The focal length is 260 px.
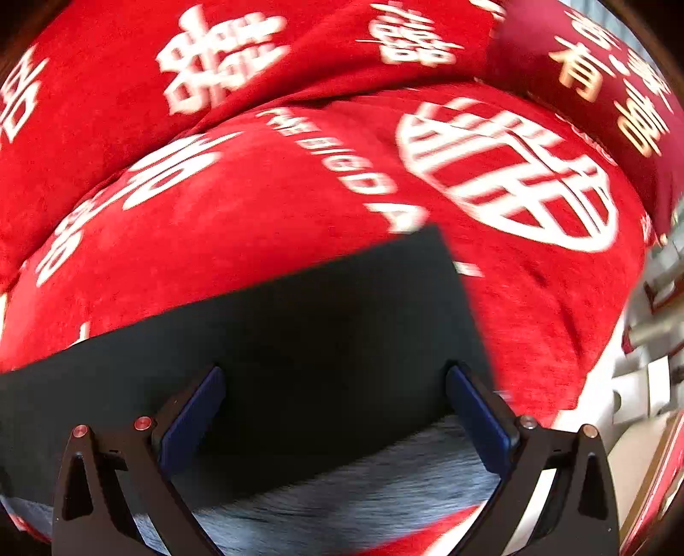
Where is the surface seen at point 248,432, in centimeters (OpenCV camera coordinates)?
(-3.6, 5.8, 9.4)

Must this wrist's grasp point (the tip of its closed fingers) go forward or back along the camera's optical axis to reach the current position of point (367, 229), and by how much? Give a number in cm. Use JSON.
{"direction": "forward", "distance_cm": 3.3}

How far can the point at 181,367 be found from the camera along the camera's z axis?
0.096m

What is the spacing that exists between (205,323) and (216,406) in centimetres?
3.5

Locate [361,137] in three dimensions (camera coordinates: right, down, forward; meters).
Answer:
(0.027, -0.170, 0.258)

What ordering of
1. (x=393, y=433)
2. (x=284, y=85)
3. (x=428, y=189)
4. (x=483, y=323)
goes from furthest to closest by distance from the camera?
(x=284, y=85), (x=428, y=189), (x=483, y=323), (x=393, y=433)

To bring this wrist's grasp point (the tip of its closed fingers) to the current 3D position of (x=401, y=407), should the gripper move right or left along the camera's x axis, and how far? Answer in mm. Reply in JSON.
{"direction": "right", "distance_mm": 25}

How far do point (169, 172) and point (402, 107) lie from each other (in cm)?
29.6

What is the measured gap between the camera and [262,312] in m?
0.102

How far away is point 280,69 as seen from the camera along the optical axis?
0.847ft

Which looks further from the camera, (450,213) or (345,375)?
(450,213)

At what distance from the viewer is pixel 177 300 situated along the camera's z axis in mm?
137

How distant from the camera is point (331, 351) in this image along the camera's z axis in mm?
100

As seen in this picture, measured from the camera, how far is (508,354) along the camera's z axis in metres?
0.130

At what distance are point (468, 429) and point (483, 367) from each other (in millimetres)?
34

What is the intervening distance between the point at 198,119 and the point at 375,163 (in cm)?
26.8

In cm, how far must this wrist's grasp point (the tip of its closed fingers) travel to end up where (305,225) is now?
8.9

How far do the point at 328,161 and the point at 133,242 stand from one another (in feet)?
0.595

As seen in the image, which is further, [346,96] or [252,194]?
[346,96]

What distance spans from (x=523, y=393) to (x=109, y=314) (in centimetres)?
27.7

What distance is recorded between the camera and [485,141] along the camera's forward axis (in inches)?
8.71

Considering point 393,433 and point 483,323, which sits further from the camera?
point 483,323

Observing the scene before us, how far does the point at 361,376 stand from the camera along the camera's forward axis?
0.099 meters

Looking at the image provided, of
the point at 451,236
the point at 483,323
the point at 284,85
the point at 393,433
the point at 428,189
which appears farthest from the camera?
the point at 284,85

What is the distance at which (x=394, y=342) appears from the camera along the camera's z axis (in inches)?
4.01

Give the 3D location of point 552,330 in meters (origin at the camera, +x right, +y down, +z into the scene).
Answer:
(0.149, 0.027, 0.138)

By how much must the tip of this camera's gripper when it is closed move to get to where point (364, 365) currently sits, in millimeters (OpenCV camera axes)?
(10, -8, -29)
